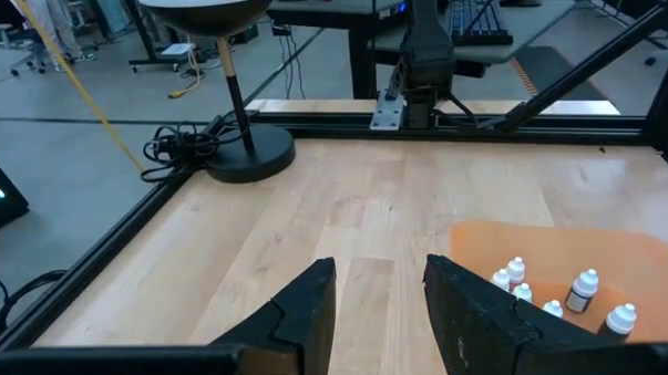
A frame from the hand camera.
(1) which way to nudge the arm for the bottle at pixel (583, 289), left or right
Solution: right
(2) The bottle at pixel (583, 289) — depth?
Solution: around 32.2 centimeters
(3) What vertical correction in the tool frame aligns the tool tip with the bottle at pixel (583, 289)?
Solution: down by 12.8 centimeters
